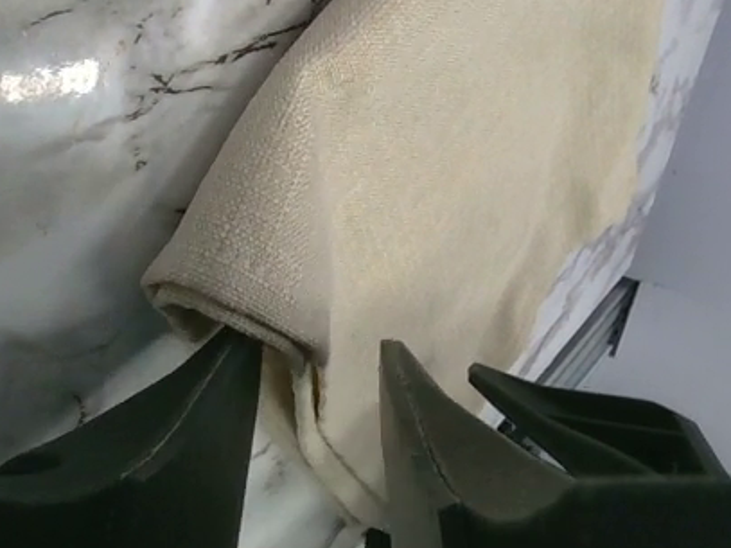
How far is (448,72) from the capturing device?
0.196 meters

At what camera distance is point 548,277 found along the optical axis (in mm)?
373

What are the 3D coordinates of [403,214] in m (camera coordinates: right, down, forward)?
(0.011, -0.018, 0.213)

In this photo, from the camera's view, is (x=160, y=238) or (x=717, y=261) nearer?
(x=160, y=238)

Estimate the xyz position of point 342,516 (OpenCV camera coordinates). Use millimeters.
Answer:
(-10, 99, 287)

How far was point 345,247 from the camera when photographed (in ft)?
0.623

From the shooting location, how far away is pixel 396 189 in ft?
0.660

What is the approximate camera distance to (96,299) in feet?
0.424

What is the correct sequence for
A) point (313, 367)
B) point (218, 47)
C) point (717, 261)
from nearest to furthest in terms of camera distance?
point (218, 47)
point (313, 367)
point (717, 261)

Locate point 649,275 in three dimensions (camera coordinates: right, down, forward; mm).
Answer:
(284, 2, 712)

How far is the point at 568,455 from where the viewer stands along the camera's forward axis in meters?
0.244

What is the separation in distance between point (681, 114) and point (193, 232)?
1.920 feet

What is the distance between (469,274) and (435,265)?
3.9 cm

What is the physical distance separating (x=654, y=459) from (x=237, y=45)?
0.213 m

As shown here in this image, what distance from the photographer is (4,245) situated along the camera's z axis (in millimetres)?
109

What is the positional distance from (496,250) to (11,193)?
0.736 feet

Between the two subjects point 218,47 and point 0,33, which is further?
point 218,47

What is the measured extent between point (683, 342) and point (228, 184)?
0.691 m

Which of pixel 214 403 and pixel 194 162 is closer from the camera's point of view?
pixel 214 403

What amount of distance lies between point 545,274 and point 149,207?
0.273 m

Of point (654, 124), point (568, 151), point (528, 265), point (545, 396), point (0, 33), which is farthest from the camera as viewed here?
point (654, 124)

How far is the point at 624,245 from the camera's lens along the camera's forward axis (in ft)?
2.040

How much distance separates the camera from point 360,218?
190 mm
